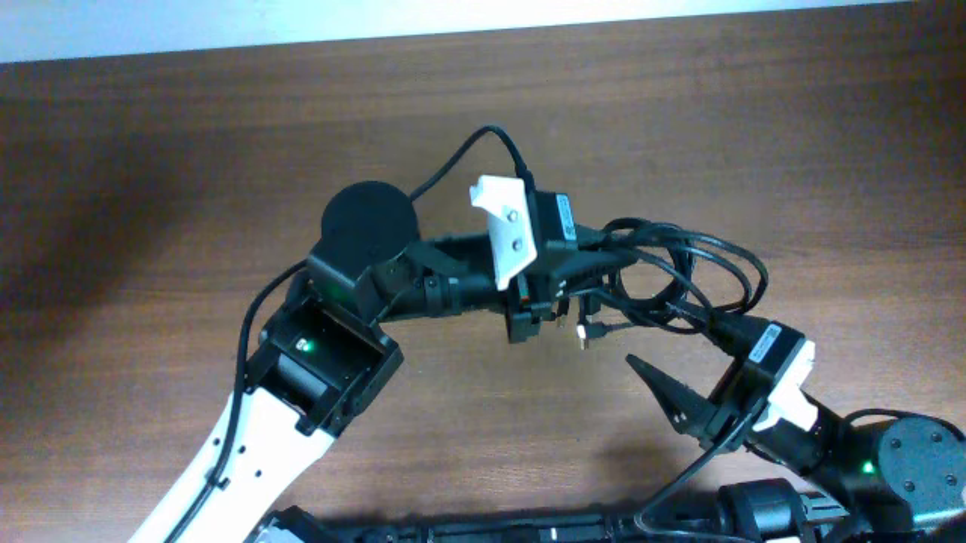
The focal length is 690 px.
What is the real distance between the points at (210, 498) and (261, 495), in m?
0.03
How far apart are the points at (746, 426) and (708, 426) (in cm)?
2.8
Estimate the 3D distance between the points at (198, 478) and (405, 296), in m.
0.17
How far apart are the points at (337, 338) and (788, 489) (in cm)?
51.2
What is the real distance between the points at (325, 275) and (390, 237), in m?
0.04
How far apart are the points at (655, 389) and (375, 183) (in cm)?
29.6
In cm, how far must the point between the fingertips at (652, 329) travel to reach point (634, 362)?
3.3
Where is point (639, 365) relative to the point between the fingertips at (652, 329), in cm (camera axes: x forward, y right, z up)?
-1.4, -1.4, -2.8
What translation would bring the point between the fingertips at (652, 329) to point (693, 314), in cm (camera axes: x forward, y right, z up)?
0.8, 3.6, 1.2
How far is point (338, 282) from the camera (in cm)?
39.2
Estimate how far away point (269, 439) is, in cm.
42.7
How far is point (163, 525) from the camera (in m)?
0.41
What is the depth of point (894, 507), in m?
0.45
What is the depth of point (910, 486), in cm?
43.3
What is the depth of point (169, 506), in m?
0.41
